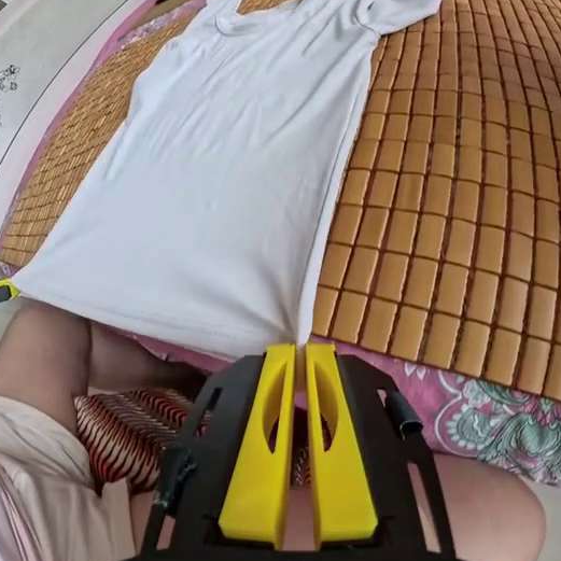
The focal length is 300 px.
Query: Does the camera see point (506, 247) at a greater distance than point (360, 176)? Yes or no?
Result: No.
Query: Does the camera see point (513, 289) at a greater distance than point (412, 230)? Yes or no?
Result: No.
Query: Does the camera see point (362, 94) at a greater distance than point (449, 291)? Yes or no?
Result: Yes.
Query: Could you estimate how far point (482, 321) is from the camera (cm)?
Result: 18.0 centimeters.
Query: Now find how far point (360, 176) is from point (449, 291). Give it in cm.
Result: 12.9 centimeters.
